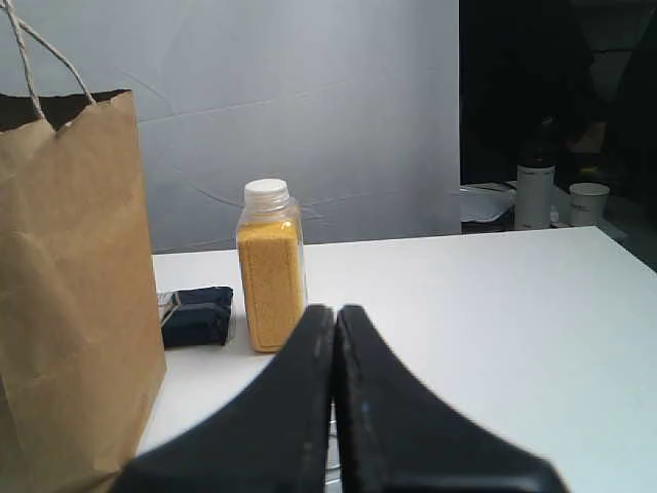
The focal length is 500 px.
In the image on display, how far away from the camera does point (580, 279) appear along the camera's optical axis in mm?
596

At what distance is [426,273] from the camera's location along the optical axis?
634mm

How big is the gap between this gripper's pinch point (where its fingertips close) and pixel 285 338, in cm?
38.8

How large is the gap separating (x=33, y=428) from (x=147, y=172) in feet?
2.459

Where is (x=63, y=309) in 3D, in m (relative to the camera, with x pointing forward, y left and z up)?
(0.266, 0.138, -0.044)

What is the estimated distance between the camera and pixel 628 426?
388 millimetres

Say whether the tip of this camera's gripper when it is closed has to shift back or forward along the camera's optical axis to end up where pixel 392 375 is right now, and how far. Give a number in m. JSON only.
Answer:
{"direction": "back", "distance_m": 0.037}

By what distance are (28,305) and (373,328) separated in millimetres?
216

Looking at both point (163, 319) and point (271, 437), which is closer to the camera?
point (271, 437)

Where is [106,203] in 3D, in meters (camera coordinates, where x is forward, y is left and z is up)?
(0.301, 0.131, 0.013)

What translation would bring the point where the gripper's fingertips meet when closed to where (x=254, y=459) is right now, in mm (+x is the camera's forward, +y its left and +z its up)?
(-65, 10, 8)

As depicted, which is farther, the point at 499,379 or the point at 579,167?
the point at 579,167

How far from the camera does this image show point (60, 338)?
0.268 meters

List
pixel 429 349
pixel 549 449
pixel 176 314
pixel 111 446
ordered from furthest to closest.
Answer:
1. pixel 176 314
2. pixel 429 349
3. pixel 549 449
4. pixel 111 446

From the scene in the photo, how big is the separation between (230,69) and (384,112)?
28.9cm

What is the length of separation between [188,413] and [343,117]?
0.640 m

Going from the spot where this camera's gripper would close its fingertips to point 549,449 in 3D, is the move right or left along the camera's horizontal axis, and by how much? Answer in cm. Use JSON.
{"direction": "right", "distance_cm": 16.0}

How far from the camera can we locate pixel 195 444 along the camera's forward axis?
0.198ft

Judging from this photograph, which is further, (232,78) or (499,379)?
(232,78)

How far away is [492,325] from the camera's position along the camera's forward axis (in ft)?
1.711

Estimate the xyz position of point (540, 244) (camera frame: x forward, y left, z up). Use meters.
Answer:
(0.688, -0.288, -0.026)

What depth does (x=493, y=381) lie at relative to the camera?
17.39 inches

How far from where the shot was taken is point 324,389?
8.6 cm

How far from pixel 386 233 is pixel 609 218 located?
1.619 feet

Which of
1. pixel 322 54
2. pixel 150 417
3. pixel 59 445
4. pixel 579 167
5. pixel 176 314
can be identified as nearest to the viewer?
pixel 59 445

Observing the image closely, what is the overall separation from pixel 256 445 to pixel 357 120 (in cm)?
90.9

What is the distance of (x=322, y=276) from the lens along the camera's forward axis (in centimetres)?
64.3
